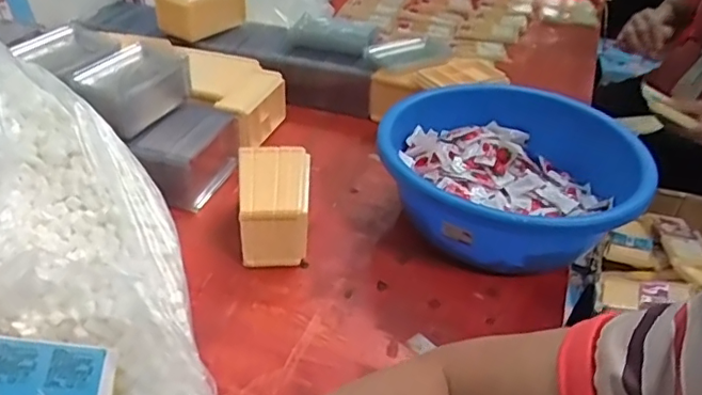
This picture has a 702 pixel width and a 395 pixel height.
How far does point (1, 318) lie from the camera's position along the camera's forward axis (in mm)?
494

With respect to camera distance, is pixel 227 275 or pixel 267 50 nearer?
pixel 227 275

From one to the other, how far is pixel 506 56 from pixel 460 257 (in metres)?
0.643

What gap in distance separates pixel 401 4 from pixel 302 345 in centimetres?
104.0

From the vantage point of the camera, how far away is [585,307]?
3.029ft

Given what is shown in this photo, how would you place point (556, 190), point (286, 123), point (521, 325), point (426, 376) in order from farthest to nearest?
1. point (286, 123)
2. point (556, 190)
3. point (521, 325)
4. point (426, 376)

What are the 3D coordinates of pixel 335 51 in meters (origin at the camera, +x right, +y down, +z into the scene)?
(-0.026, -0.244, 1.009)

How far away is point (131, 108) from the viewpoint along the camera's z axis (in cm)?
77.5

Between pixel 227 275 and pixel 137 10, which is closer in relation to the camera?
pixel 227 275

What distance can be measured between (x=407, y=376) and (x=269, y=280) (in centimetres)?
37.3

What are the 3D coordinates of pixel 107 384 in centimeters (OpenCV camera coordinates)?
(-19.3, 14.8, 47.7)

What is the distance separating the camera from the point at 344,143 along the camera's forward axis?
92.3 centimetres

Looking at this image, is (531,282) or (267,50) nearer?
(531,282)

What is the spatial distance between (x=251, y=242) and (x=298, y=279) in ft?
0.223

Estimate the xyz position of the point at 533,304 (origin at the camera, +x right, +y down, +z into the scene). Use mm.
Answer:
(207, 121, 683)

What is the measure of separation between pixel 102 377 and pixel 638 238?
87.4cm

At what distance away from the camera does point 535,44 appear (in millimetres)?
1406

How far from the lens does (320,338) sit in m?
0.619

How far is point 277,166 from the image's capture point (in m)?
0.729

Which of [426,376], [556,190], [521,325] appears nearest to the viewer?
[426,376]

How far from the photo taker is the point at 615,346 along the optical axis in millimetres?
275

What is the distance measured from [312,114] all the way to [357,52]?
126 mm

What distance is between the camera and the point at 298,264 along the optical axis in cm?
70.1
